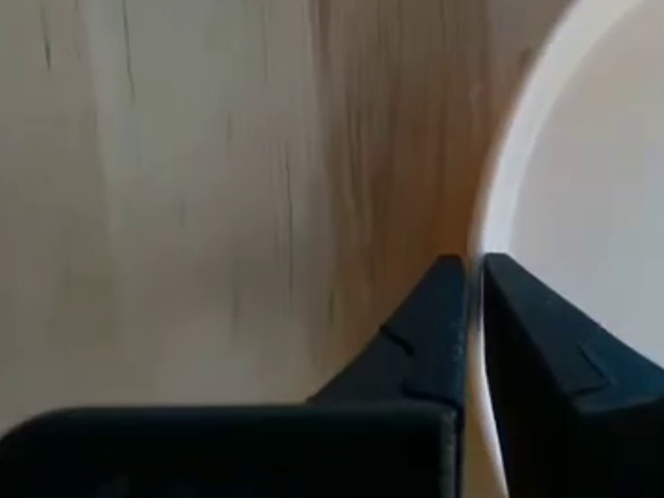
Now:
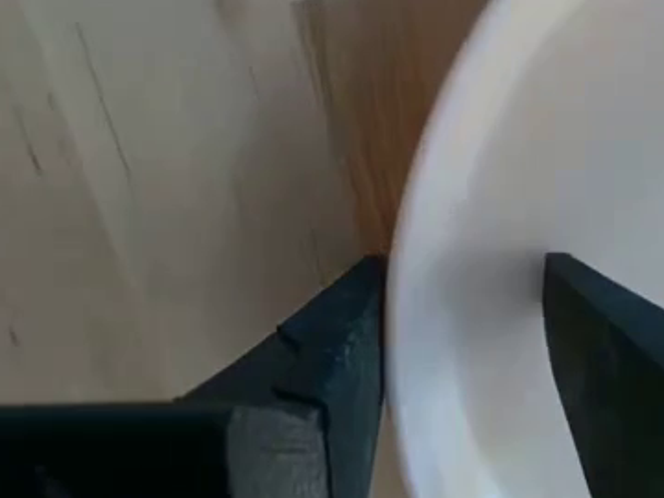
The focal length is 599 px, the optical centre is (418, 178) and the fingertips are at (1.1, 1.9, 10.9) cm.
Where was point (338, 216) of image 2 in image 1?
[312, 154]
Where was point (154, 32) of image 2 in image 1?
out of view
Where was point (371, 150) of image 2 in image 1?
[351, 108]
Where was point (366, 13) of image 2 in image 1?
out of view
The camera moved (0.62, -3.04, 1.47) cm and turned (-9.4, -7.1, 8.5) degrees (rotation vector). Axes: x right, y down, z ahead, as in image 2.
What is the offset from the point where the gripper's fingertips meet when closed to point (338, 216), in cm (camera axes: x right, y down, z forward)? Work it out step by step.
Match in image 1: (312, 154)
Lens distortion: small
Without the rotation = (312, 154) rotated by (9.4, 7.1, -8.5) degrees = (376, 66)
Disparity in y = 66 - 216 = -150 px
Pixels from centre = 66 - 178 = -112 px
Depth = (focal length · move down - pixels from centre · move ahead) / disparity = (599 · (-3.04) - (-112) · 1.47) / (-150) = (-1820.96 - (-164.64)) / (-150) = -1656.32 / (-150) = 11.0 cm
Right of the camera = (x - centre x) · depth / focal length = (338 - 418) · 11.0 / 599 = -1.5 cm
Down from the camera = (y - centre y) · depth / focal length = (216 - 178) · 11.0 / 599 = 0.7 cm
From the fingertips = (right, down, depth) - fingertips = (-1.5, 0.7, 11.0) - (1.1, 1.9, 10.9) = (-2.6, -1.2, 0.1) cm
Between the fingers? maybe
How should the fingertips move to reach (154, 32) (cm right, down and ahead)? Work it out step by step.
Match in image 1: out of view, so can't triangulate
Depth ≈ 10.4 cm
Right of the camera = (x - centre x) · depth / focal length = (154 - 418) · 10.4 / 599 = -4.6 cm
Down from the camera = (y - centre y) · depth / focal length = (32 - 178) · 10.4 / 599 = -2.5 cm
From the fingertips = (right, down, depth) - fingertips = (-4.6, -2.5, 10.4) - (1.1, 1.9, 10.9) = (-5.7, -4.4, -0.5) cm
Between the fingers? no
